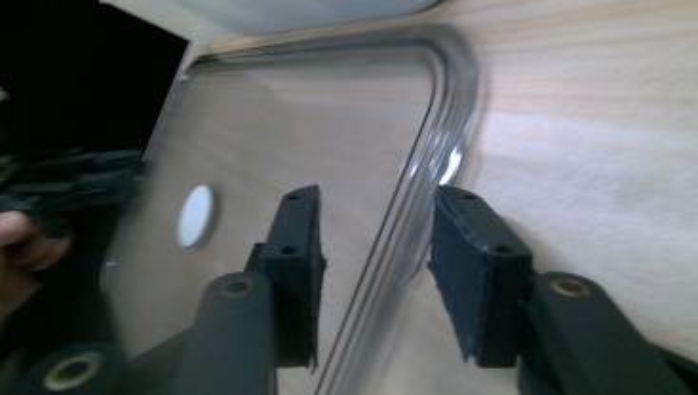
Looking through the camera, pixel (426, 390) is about 10.4 centimetres away.
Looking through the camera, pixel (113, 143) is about 46.2 centimetres away.
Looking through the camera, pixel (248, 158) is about 21.5 centimetres away.
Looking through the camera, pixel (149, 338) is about 24.1 centimetres away.
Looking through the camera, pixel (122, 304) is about 29.9 centimetres away.
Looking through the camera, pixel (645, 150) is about 8.4 centimetres away.
